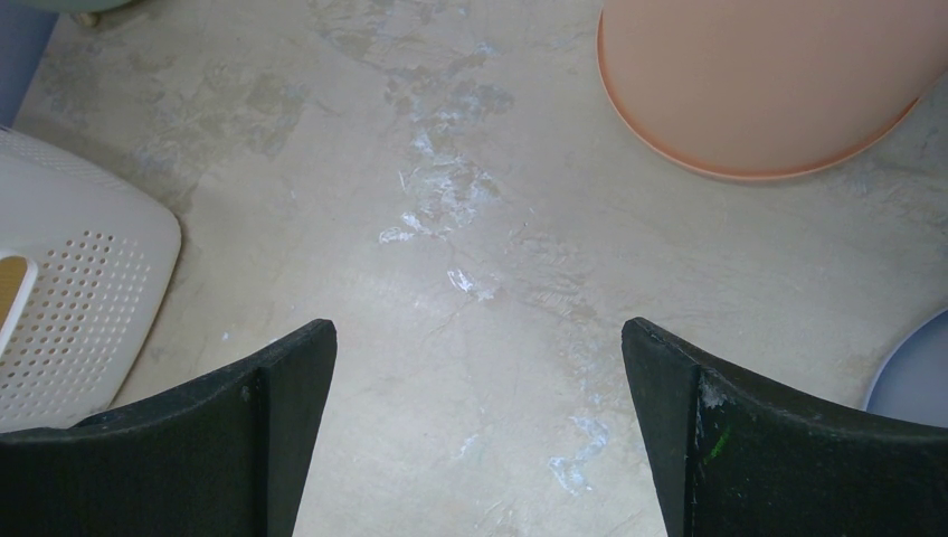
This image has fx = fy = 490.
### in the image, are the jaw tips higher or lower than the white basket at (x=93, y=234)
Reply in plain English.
The jaw tips are lower in the image.

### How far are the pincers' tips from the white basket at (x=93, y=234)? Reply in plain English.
Around 42.2 cm, I'd say.

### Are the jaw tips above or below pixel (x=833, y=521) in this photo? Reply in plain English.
In the photo, the jaw tips are above pixel (x=833, y=521).

